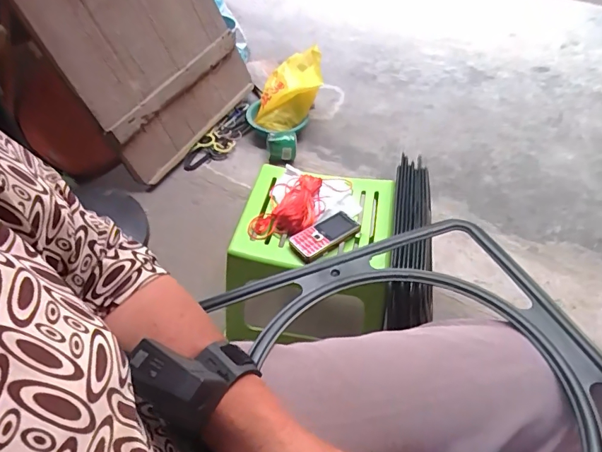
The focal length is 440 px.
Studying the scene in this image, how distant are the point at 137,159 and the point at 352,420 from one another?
1.105 m

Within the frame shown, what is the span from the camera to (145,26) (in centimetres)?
129.3

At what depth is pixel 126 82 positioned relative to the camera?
1.216 meters

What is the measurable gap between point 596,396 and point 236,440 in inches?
10.77

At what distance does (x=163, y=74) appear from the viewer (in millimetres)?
1343

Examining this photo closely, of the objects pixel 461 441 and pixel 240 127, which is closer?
pixel 461 441

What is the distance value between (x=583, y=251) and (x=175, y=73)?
1.278 m

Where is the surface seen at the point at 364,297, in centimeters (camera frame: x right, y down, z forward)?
(10.7, 12.1, 73.8)

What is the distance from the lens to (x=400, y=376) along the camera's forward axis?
1.117 ft

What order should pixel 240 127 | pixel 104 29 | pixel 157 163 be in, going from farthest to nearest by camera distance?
pixel 240 127, pixel 157 163, pixel 104 29

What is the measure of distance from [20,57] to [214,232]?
2.270 feet

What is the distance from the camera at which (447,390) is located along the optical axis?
0.331 m

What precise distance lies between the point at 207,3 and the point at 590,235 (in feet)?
4.734

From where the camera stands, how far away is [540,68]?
5.905 ft

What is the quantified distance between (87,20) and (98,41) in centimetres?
5.3

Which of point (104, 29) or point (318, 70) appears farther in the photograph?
point (318, 70)

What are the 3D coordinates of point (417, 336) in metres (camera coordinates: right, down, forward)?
(0.100, 0.095, 0.376)

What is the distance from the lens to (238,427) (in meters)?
0.281

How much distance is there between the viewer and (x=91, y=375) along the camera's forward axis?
213mm

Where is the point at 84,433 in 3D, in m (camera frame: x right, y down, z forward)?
(-0.098, 0.094, 0.198)

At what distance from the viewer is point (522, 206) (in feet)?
4.145

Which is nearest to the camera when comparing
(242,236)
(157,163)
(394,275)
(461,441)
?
(461,441)

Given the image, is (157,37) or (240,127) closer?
(157,37)
